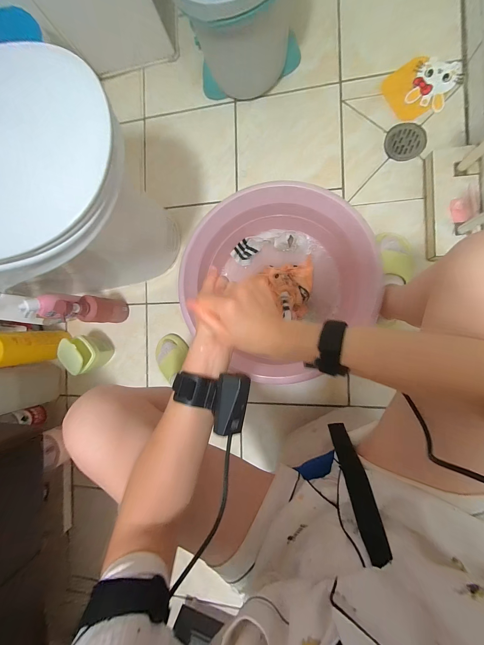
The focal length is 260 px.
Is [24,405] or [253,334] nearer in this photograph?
[253,334]

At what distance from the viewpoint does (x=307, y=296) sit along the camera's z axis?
0.69 metres

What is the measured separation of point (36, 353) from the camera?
2.557 feet

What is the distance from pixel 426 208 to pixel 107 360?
1062 millimetres

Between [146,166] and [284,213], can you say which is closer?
[284,213]

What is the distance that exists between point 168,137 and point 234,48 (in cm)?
30.5

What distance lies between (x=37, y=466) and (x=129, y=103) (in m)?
1.09

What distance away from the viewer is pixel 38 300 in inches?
25.67

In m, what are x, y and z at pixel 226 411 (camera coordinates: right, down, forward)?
(-0.017, 0.098, 0.282)

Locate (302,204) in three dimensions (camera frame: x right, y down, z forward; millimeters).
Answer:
(145, -281, 613)

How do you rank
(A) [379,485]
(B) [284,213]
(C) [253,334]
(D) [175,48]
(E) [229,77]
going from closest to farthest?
1. (C) [253,334]
2. (A) [379,485]
3. (B) [284,213]
4. (E) [229,77]
5. (D) [175,48]

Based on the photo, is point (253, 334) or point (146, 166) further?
point (146, 166)

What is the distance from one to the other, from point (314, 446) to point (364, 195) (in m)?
0.68

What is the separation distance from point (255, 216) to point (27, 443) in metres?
0.72

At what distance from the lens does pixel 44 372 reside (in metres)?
0.86

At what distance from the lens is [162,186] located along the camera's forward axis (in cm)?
84.9

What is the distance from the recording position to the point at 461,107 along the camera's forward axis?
687mm

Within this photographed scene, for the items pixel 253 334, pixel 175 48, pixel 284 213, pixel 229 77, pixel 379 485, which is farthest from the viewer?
pixel 175 48

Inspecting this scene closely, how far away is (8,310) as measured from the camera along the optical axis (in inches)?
28.49

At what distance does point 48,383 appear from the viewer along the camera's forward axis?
86.5 centimetres

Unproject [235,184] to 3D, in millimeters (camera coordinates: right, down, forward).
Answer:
(-22, -429, 796)

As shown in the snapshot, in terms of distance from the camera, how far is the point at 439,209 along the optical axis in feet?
2.17

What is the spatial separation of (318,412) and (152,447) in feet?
1.91
